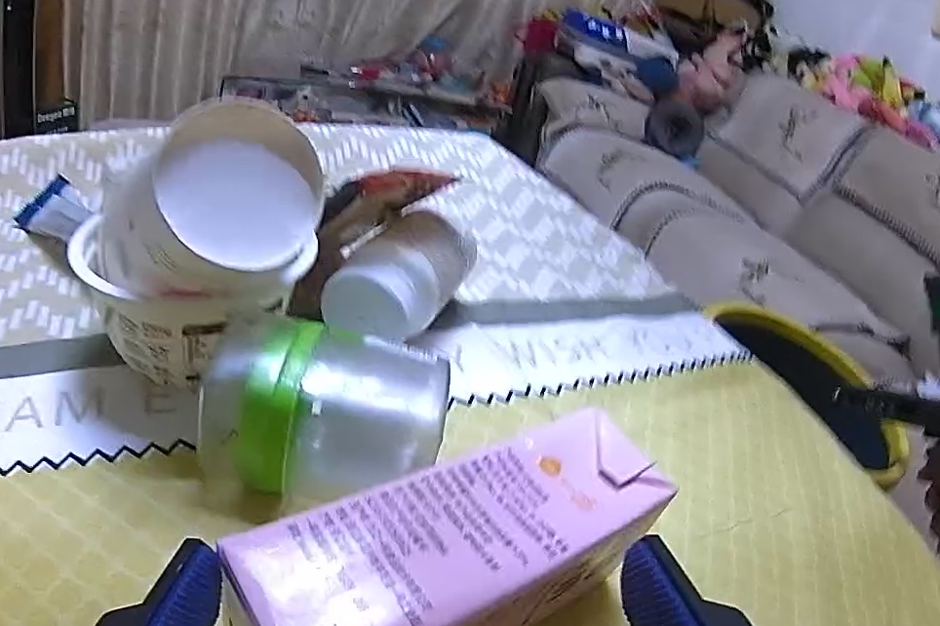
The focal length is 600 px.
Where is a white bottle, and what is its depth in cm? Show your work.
Pixel: (406, 273)
Edges: (360, 246), (436, 316)
Apparent span = sqrt((436 - 360)^2 + (316 - 246)^2) = 103 px
True span: about 4.3 cm
Depth = focal length * true span / apparent span = 600 * 4.3 / 103 = 25.0 cm
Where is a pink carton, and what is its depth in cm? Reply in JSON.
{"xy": [357, 599], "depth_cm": 11.4}
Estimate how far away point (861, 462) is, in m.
0.429
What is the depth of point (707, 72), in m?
2.005
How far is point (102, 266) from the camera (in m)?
0.186
